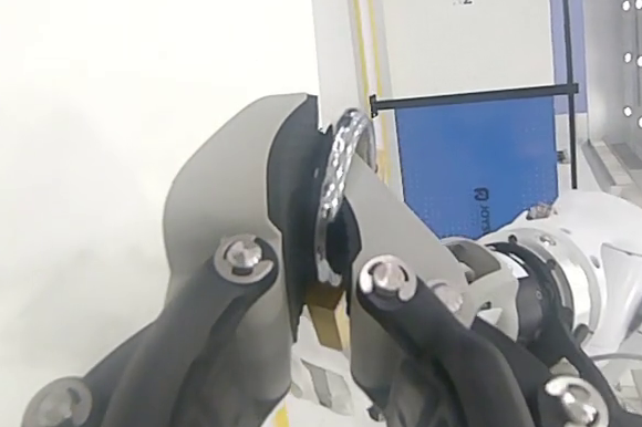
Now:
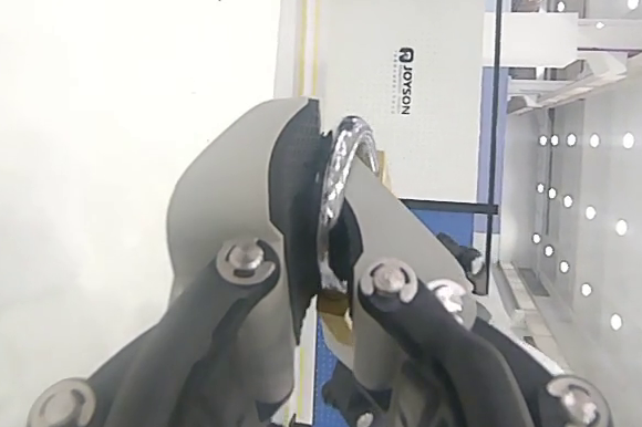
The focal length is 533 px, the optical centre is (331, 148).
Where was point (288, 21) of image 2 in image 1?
out of view
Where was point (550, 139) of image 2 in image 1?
[634, 3]
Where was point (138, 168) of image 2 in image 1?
[181, 110]
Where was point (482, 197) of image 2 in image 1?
[559, 77]
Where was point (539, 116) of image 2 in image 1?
out of view
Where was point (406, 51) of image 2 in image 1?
out of view
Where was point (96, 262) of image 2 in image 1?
[157, 203]
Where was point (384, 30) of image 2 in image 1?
out of view
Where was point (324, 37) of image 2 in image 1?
out of view
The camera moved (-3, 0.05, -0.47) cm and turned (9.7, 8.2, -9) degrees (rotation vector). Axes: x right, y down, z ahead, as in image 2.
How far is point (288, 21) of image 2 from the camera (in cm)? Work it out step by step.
In image 1: out of view, so can't triangulate
Estimated depth ~ 310.5 cm
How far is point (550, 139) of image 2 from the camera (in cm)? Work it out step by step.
In image 1: (634, 3)
Lens distortion: small
Without the rotation = (634, 3) rotated by (-9.7, -8.2, 9) degrees = (545, 141)
Parallax in x = 545 - 550 = -5 px, too small to triangulate
Estimated depth ~ 695.6 cm
